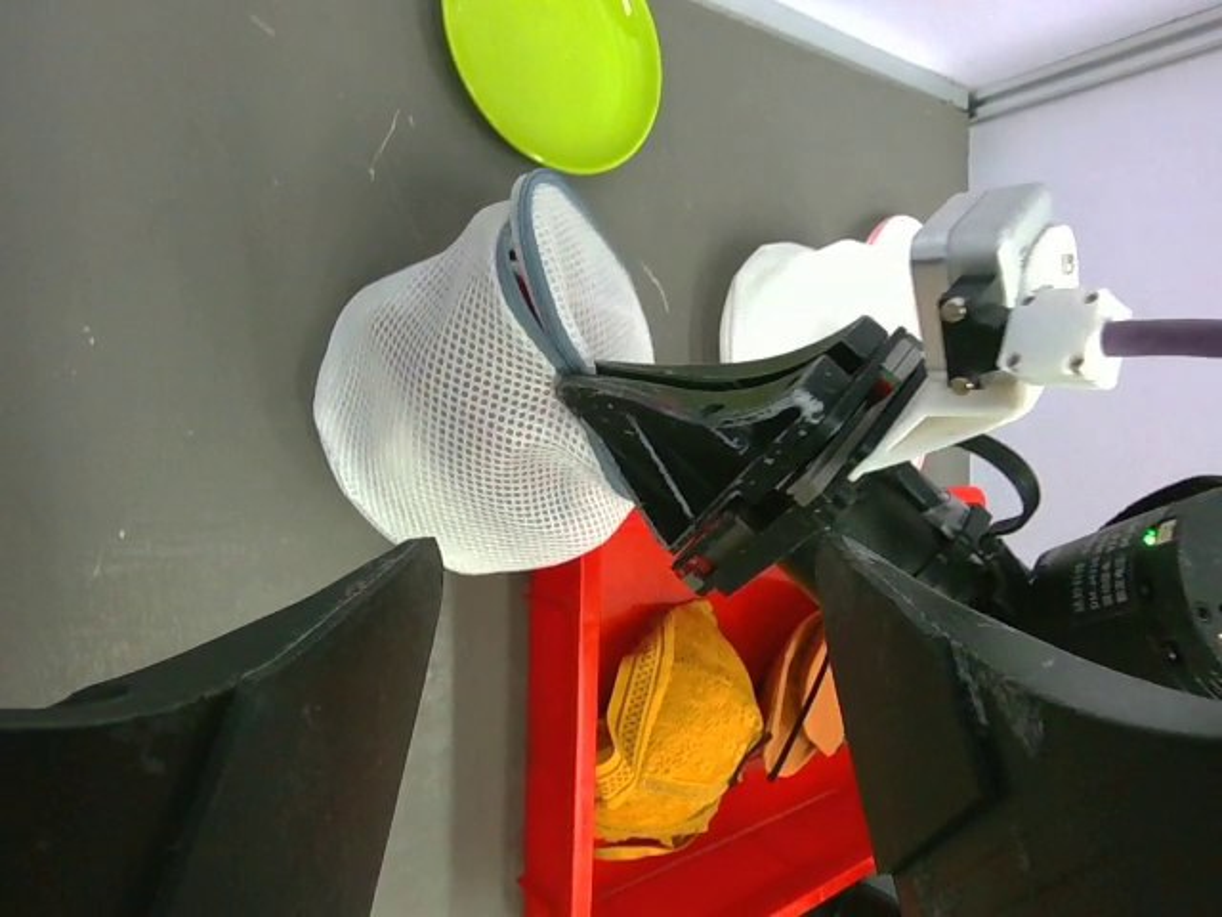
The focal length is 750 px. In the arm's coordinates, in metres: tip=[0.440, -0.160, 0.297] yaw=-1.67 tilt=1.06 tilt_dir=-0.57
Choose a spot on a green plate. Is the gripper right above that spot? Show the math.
Green plate: pixel (562, 75)
Going straight down, the gripper lands at: (275, 508)
Offset right in the picture ≈ 0.153 m
Offset up in the picture ≈ 0.257 m
Picture right, in the arm's axes = (cos(yaw), sin(yaw)) = (cos(-1.67), sin(-1.67)) = (-0.099, -0.995)
Picture up, in the arm's axes = (-sin(yaw), cos(yaw)) = (0.995, -0.099)
Move = offset right × picture right + offset up × picture up = 0.153 × (-0.099, -0.995) + 0.257 × (0.995, -0.099) = (0.241, -0.178) m
Goal = tip + move = (0.440, -0.160) + (0.241, -0.178) = (0.681, -0.338) m
Length of the move = √(0.241² + (-0.178)²) = 0.300 m
Lined up (within 0.02 m)? 0.300 ≥ 0.02, so no
